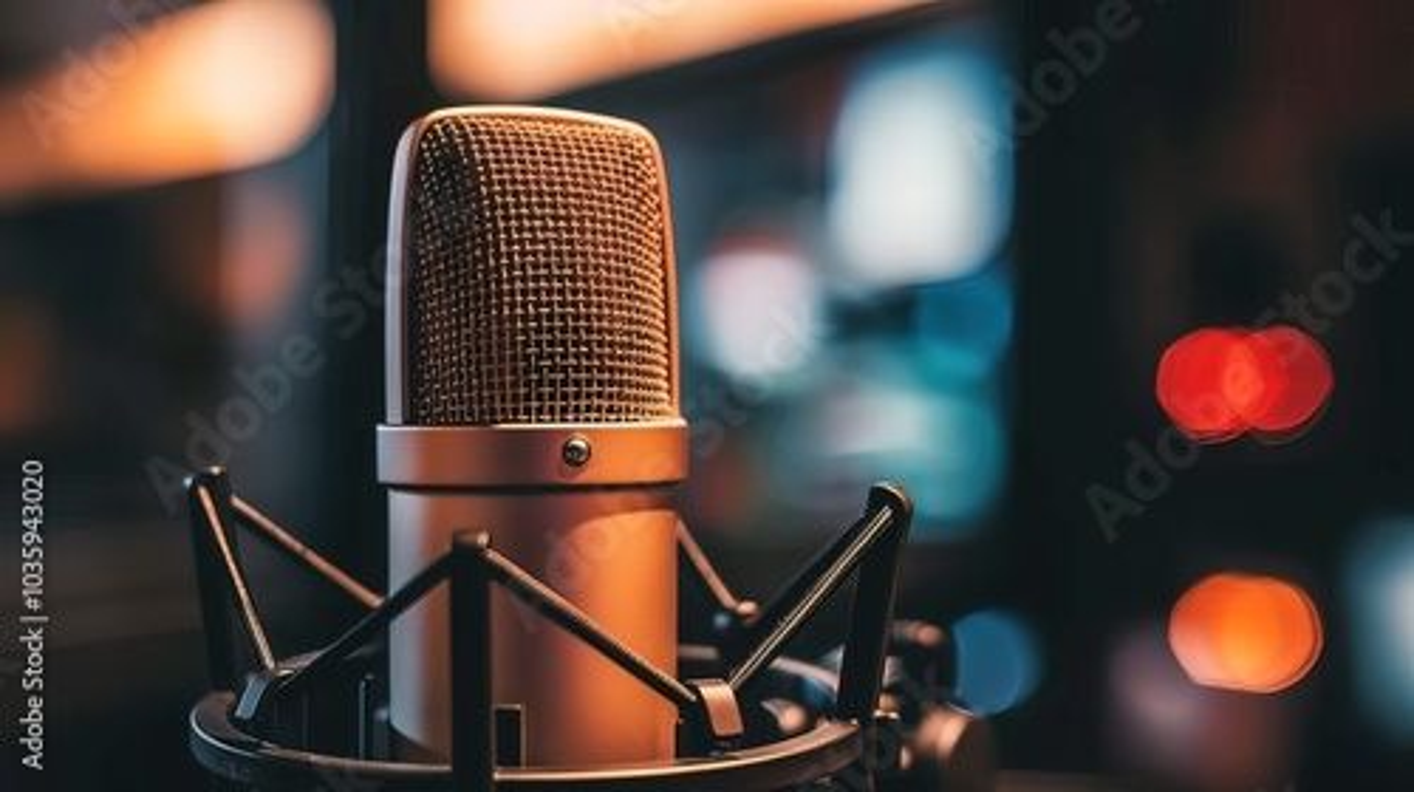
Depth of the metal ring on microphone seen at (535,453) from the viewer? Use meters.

roughly 0.376 m

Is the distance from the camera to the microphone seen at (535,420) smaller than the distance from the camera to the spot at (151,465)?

yes

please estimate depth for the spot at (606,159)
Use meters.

roughly 0.404 m

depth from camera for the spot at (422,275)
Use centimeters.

roughly 39.2 cm

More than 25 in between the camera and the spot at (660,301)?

no

